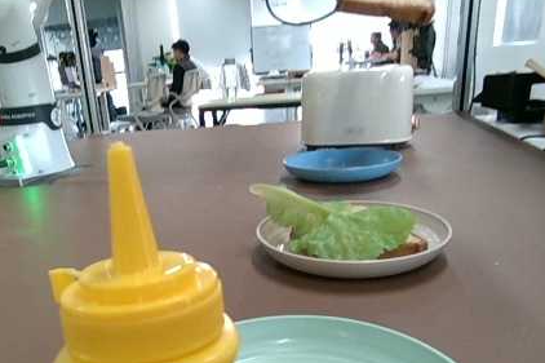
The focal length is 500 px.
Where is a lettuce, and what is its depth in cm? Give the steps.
Position in the image: (337, 231)
Edge pixels: (270, 216), (405, 240)
Apparent span = sqrt((405 - 270)^2 + (240 - 216)^2) = 137 px
Real span: about 13.8 cm
Depth = focal length * real span / apparent span = 500 * 13.8 / 137 = 50.4 cm
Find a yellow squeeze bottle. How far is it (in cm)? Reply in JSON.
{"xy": [145, 358], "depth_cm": 9.8}
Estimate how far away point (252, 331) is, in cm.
35.2
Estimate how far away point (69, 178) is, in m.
1.004
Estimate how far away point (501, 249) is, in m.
0.501
